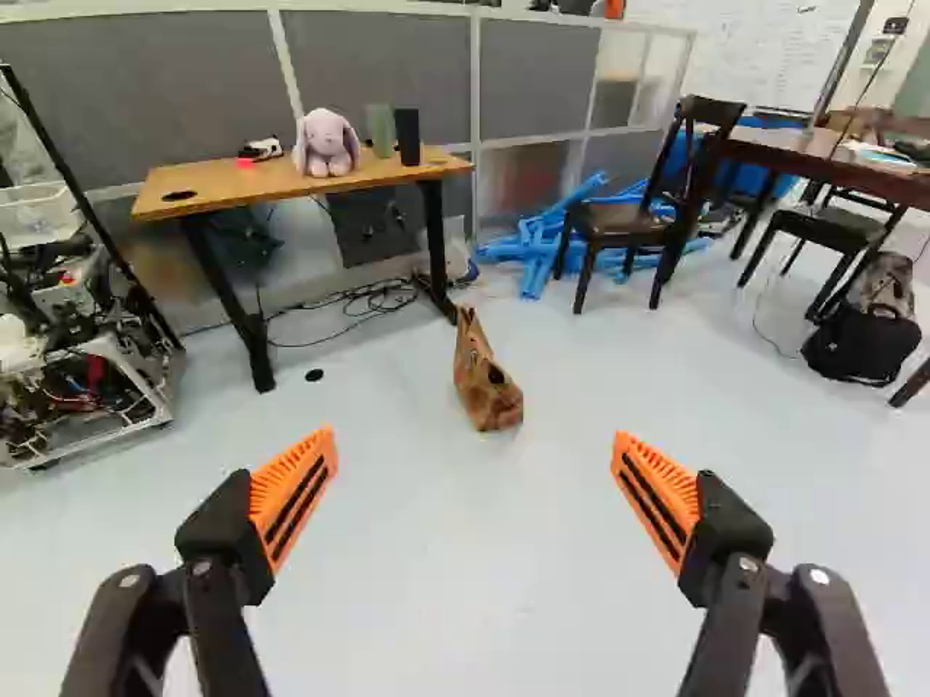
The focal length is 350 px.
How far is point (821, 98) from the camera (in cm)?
305.0
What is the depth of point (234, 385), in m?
1.397
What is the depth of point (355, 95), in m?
1.503
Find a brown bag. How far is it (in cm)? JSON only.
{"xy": [491, 400], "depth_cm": 112.6}
